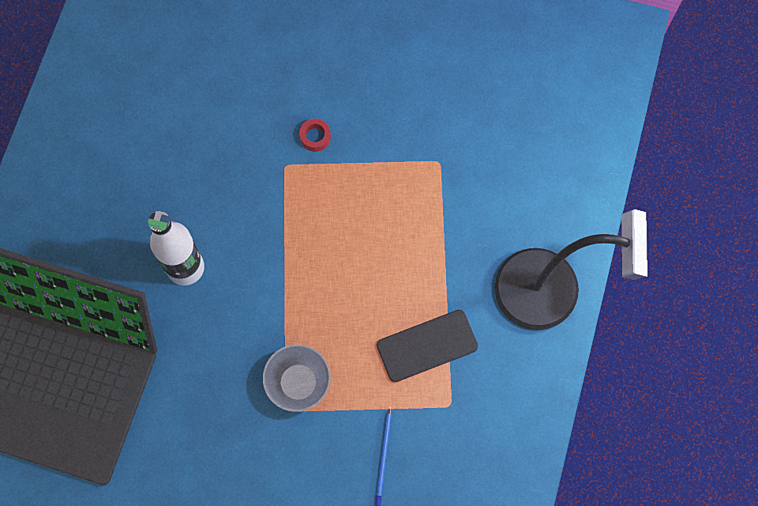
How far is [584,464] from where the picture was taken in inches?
97.60

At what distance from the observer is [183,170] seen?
6.152 ft

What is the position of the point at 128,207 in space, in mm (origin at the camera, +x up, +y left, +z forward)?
(73, 401, 1857)

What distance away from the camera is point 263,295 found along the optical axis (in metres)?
1.816

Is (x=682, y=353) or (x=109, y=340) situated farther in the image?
(x=682, y=353)

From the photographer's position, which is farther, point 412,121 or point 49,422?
point 412,121

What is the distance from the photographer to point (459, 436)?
5.755 feet

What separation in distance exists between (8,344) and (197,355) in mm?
289

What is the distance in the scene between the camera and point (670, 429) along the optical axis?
2.501 m

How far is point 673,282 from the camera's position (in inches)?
102.14

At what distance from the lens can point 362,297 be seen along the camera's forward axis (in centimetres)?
181.5

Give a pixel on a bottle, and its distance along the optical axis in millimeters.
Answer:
(175,250), 1672 millimeters

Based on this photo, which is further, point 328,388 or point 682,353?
point 682,353

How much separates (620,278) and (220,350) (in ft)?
3.701

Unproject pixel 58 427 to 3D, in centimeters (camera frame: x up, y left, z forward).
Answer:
(-26.2, 48.2, 174.5)

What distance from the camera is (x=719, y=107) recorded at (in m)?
2.716

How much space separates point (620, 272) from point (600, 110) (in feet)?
2.519

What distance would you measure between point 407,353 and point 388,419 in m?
0.105
